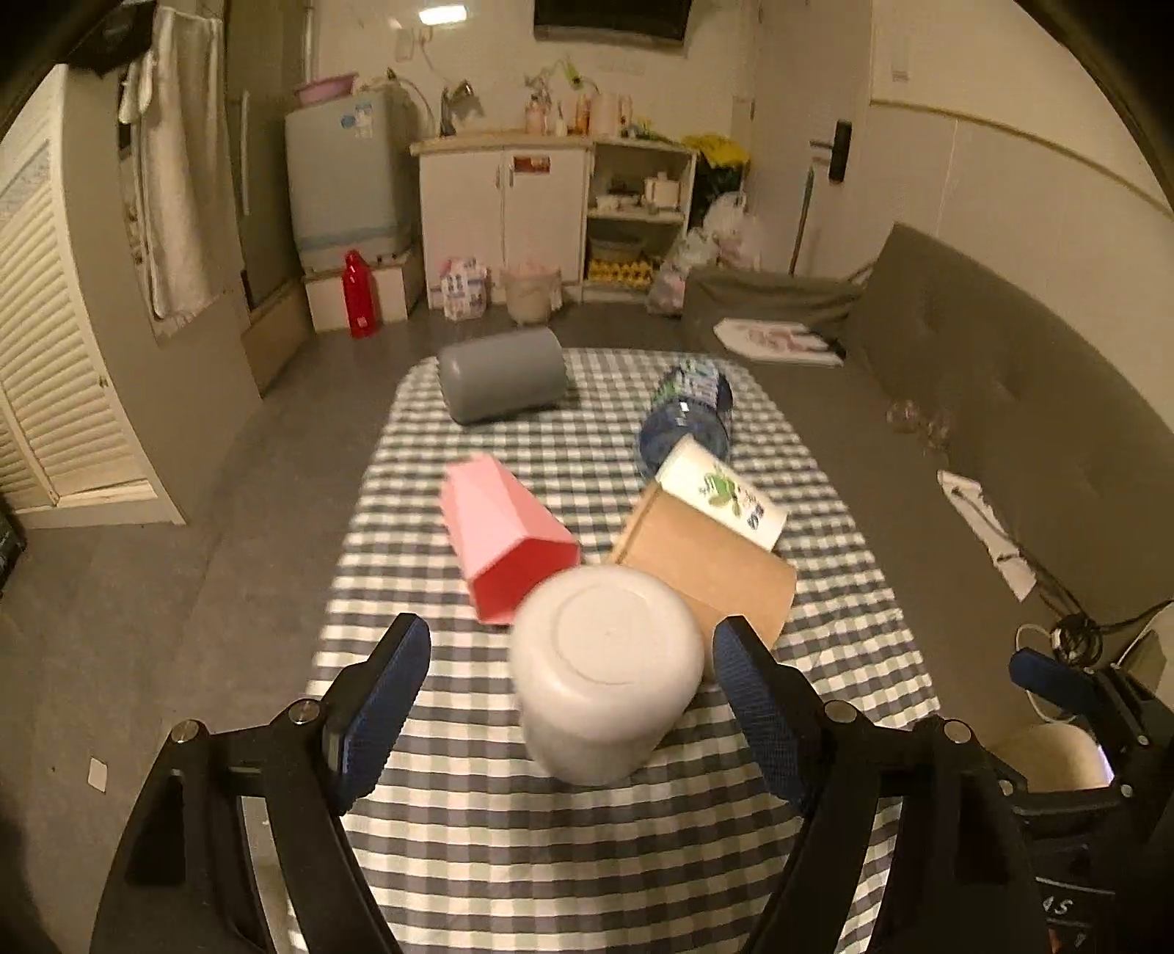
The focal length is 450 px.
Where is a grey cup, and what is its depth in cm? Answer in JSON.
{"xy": [502, 374], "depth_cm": 36.3}
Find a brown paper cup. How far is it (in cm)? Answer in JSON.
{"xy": [707, 565], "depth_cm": 19.3}
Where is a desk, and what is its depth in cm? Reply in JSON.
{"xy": [514, 844], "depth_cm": 16.3}
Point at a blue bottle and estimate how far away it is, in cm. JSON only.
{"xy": [686, 419], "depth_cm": 30.4}
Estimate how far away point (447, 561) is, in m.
0.28
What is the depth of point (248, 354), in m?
1.24
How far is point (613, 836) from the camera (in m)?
0.17
